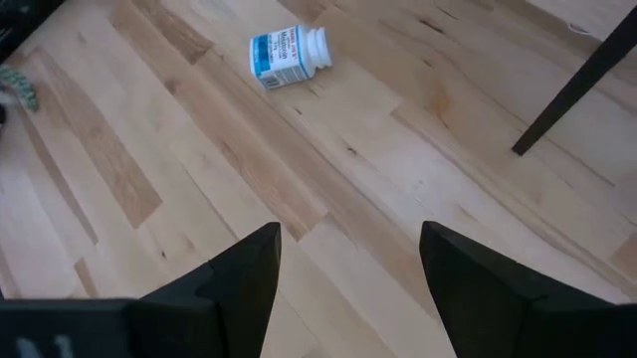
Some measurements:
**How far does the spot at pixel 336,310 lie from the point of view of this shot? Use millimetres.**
~294 millimetres.

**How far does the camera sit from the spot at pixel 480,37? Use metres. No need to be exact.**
~0.32 metres.

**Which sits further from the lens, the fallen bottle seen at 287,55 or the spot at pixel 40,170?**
The spot at pixel 40,170.

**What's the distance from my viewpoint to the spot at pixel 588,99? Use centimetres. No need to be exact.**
~28 centimetres.

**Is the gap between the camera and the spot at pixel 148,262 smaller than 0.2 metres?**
Nope.

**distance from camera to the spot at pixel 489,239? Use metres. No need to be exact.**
~0.28 metres.

